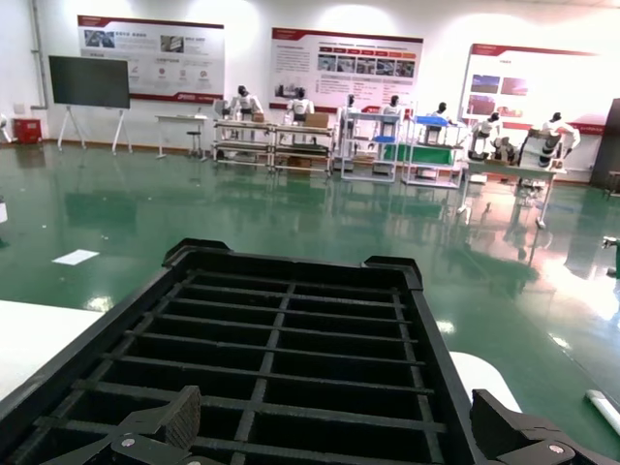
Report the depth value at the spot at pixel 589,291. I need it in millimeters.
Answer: 2716 millimeters.
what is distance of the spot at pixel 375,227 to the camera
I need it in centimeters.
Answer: 371.1 centimeters.
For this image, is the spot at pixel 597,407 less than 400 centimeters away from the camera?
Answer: Yep.
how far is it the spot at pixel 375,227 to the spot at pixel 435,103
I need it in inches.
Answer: 134.1 inches.
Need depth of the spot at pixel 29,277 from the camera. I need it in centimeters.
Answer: 225.7 centimeters.
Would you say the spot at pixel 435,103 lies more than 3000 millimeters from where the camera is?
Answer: Yep.
